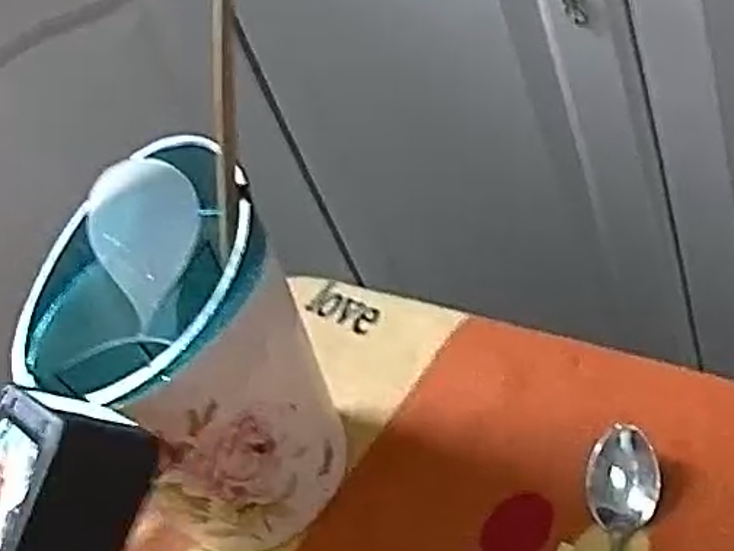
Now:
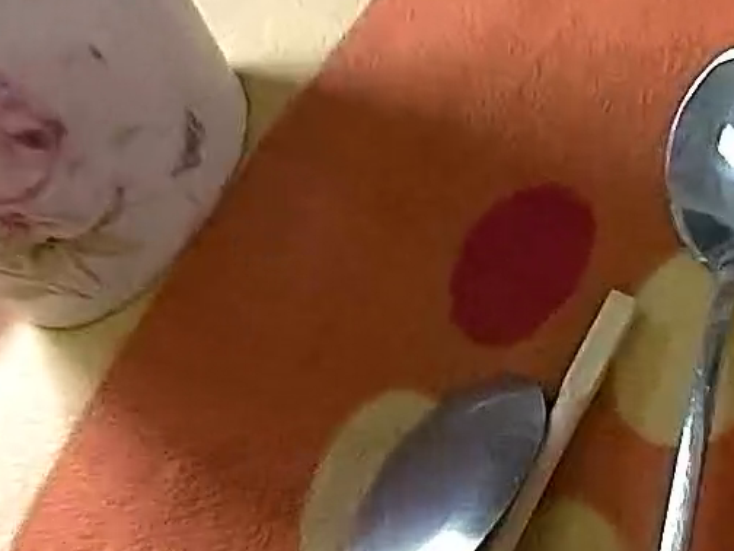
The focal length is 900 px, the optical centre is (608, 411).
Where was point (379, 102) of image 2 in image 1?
[427, 441]
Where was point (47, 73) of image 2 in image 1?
[271, 415]
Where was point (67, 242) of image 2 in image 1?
[261, 506]
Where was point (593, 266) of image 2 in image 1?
[553, 532]
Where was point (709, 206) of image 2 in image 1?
[607, 503]
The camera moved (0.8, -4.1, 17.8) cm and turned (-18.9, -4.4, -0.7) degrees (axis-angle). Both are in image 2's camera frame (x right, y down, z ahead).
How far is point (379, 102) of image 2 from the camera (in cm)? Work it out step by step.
Same point in image 1: (427, 441)
Lens distortion: too large to triangulate
Estimated depth ≈ 20.5 cm
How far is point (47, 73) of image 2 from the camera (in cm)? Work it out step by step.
Same point in image 1: (271, 415)
Lens distortion: too large to triangulate
Estimated depth ≈ 14.6 cm
